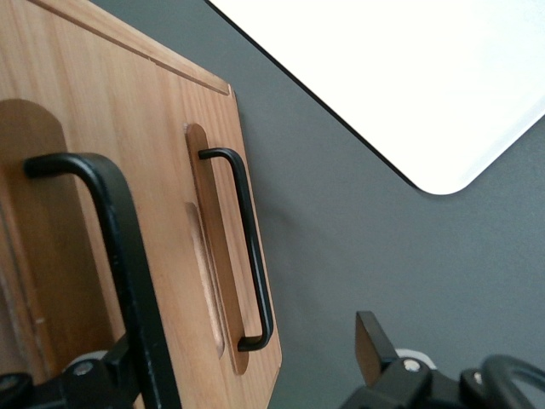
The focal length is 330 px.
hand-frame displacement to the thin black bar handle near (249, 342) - 1.4 centimetres left, 7.7 centimetres down and 10.9 centimetres forward
